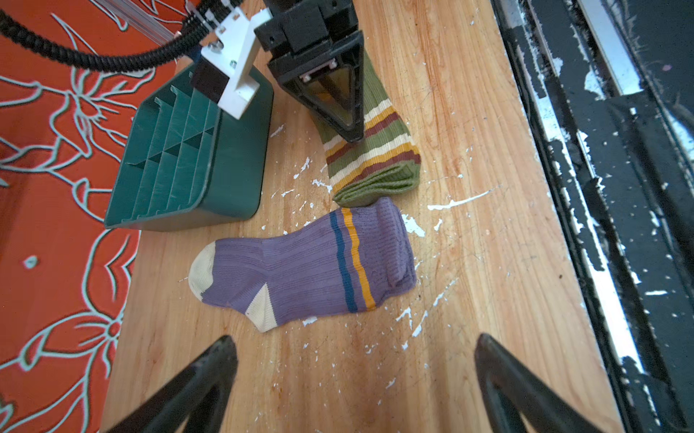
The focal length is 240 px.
How far do I need to slide sideways to line up with the green sock at (374, 166)? right by 2.6 cm
What distance lies between the dark green divided tray at (218, 170) and the tips of the gripper? 27.1 cm
depth from camera for the green sock at (374, 166) 25.2 cm
how far forward must the claw go to be level with the purple sock at (333, 268) 13.9 cm
do i go right to grab the purple sock at (333, 268)? True or false? false
Which way in the onboard image, up or down, gets the tool pointing at the green sock at (374, 166)? up
